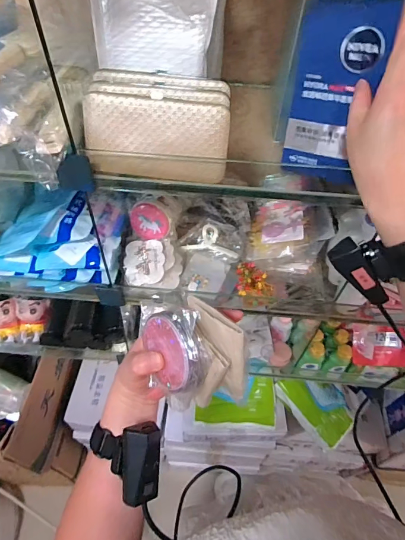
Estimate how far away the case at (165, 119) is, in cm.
39.6
